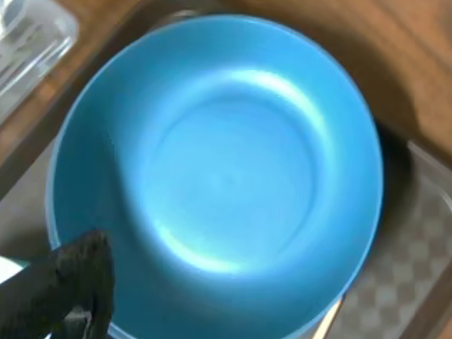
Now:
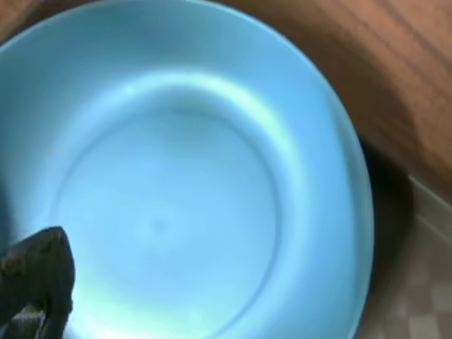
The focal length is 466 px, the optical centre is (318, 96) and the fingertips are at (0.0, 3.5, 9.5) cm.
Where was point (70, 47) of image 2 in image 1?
[162, 56]
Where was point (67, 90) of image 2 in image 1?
[159, 86]
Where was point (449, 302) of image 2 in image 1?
[436, 233]
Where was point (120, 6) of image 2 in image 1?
[196, 26]
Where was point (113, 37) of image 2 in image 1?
[192, 48]
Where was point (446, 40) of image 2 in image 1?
[437, 41]
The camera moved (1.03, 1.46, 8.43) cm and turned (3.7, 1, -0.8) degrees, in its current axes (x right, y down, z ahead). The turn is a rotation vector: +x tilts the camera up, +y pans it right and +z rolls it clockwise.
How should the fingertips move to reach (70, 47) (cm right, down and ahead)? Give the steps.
Match in image 1: (162, 56)
Lens distortion: small
Without the rotation = (162, 56) rotated by (-3.7, -1, 0.8) degrees = (154, 84)
Disparity in x = 154 - 70 = 84 px
Pixels from centre = 154 - 318 = -164 px
Depth = (focal length * move right - pixels from centre * move ahead) / disparity = (466 * 1.03 - (-164) * 8.43) / 84 = (479.98 - (-1382.52)) / 84 = 1862.5 / 84 = 22.2 cm
Right of the camera = (x - centre x) * depth / focal length = (70 - 318) * 22.2 / 466 = -11.8 cm
Down from the camera = (y - centre y) * depth / focal length = (47 - 96) * 22.2 / 466 = -2.3 cm
From the fingertips = (right, down, depth) - fingertips = (-11.8, -2.3, 22.2) - (0.0, 3.5, 9.5) = (-11.8, -5.8, 12.7) cm
Between the fingers? no
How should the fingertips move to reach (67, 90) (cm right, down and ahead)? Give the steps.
Match in image 1: (159, 86)
Lens distortion: small
Without the rotation = (159, 86) rotated by (-3.7, -1, 0.8) degrees = (150, 114)
Disparity in x = 150 - 67 = 83 px
Pixels from centre = 150 - 318 = -168 px
Depth = (focal length * move right - pixels from centre * move ahead) / disparity = (466 * 1.03 - (-168) * 8.43) / 83 = (479.98 - (-1416.24)) / 83 = 1896.22 / 83 = 22.8 cm
Right of the camera = (x - centre x) * depth / focal length = (67 - 318) * 22.8 / 466 = -12.3 cm
Down from the camera = (y - centre y) * depth / focal length = (90 - 96) * 22.8 / 466 = -0.3 cm
From the fingertips = (right, down, depth) - fingertips = (-12.3, -0.3, 22.8) - (0.0, 3.5, 9.5) = (-12.3, -3.8, 13.3) cm
Between the fingers? no
